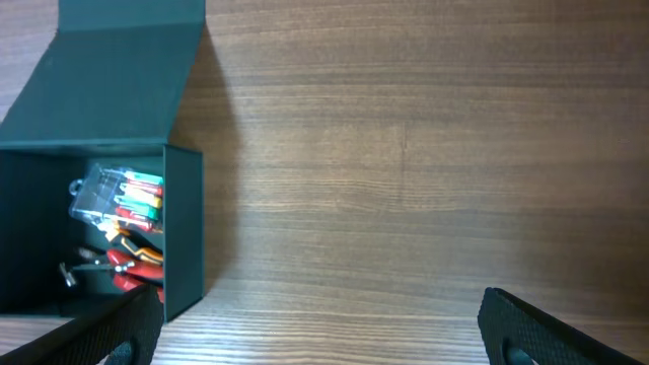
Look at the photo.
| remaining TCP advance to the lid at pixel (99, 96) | 29.4 centimetres |
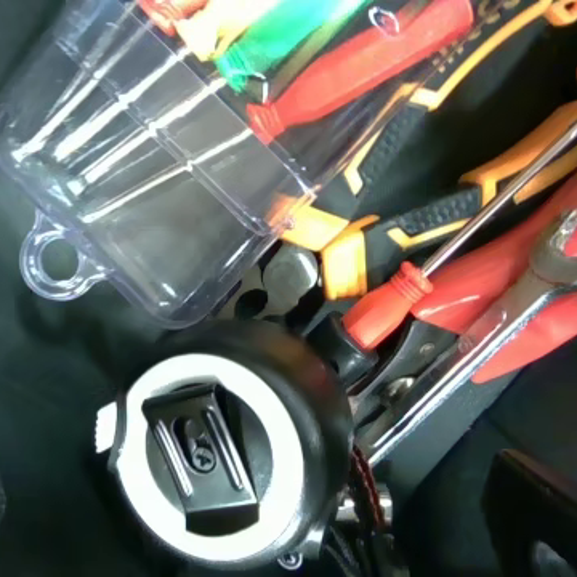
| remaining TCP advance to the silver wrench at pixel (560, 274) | 3.3 centimetres |
